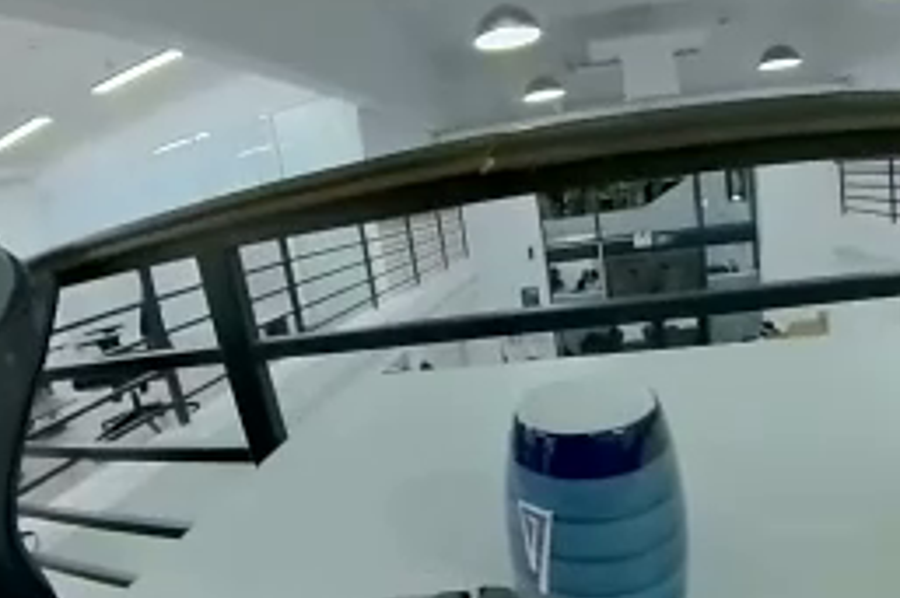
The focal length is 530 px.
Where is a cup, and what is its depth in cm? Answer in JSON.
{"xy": [600, 484], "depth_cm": 18.0}
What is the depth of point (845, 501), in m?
0.252
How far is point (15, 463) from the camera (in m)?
0.664
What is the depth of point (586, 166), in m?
0.599
